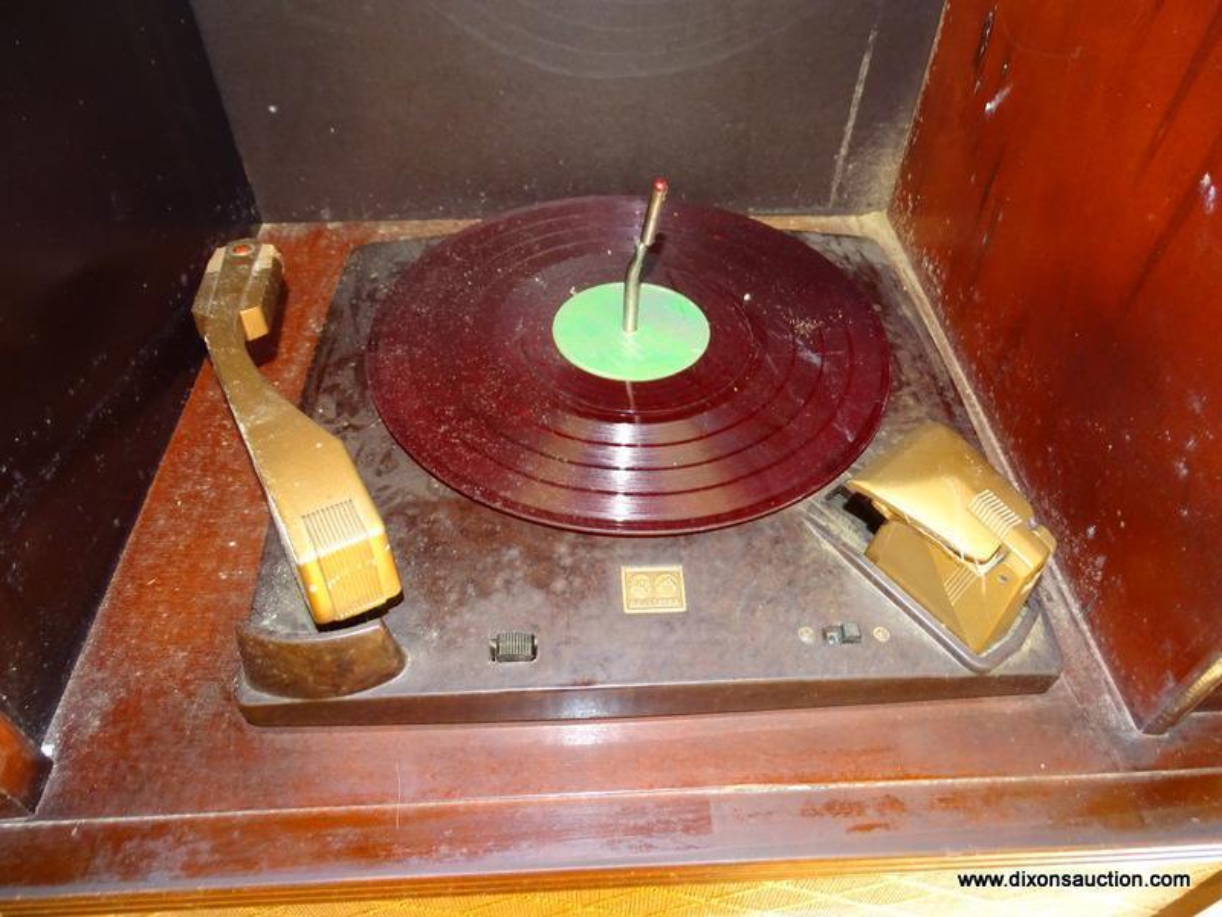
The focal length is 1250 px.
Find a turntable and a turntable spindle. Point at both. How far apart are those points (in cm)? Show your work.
Turntable: at (622, 480), depth ≈ 66.4 cm
Turntable spindle: at (640, 255), depth ≈ 72.2 cm
Gap in the image plane ≈ 12.9 cm
Depth gap = 72.2 - 66.4 = 5.8 cm
Straight-line distance = √(gap in the image plane² + depth gap²) = √(12.9² + 5.8²) = 14.1 cm
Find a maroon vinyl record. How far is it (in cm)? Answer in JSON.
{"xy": [605, 427], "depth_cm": 68.5}
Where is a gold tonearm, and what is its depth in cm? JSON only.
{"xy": [292, 447], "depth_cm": 59.7}
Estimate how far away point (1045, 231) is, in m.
0.73
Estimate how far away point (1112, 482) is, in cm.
66.0
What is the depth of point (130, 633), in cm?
67.2
